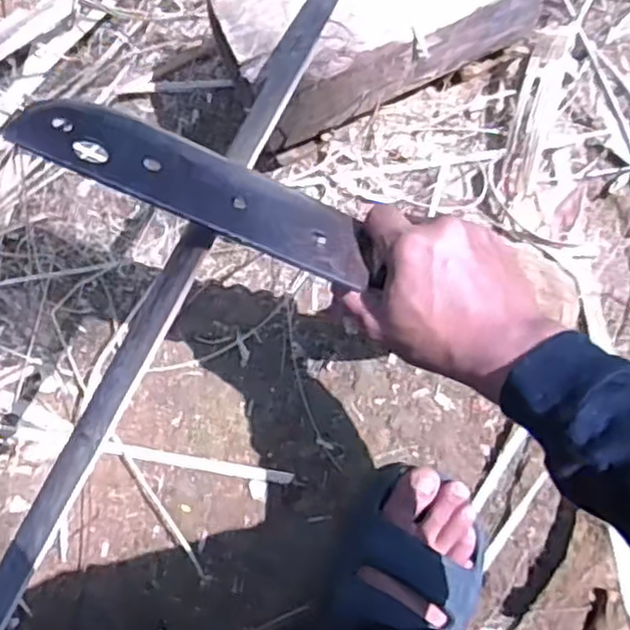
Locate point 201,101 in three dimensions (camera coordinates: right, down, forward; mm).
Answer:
(-112, -210, 677)

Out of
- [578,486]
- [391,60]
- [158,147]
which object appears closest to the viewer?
[578,486]

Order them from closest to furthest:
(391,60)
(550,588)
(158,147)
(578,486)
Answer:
(578,486)
(158,147)
(391,60)
(550,588)

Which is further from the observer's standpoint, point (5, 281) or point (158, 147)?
point (5, 281)

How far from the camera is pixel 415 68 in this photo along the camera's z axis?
593 mm

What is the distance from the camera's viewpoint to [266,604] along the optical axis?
1.995ft

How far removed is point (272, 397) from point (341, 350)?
78 mm

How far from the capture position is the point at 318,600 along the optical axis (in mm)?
607

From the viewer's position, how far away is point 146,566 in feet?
1.983

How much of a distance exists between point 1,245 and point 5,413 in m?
0.155

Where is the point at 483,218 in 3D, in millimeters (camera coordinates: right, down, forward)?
(157, -92, 682)

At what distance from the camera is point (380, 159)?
672 millimetres

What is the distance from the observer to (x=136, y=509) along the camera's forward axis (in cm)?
61.4

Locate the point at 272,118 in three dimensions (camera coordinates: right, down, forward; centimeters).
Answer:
(-2.9, -12.9, 45.9)

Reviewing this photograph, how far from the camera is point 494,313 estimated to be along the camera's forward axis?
15.53 inches

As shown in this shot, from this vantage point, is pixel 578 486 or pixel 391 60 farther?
pixel 391 60

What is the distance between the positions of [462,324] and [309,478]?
0.286m

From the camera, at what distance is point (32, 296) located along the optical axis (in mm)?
634

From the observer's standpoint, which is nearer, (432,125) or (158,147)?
(158,147)

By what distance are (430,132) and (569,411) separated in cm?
39.7

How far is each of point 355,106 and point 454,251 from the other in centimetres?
24.8

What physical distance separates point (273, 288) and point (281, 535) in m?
0.220

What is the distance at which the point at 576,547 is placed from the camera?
65.2 cm
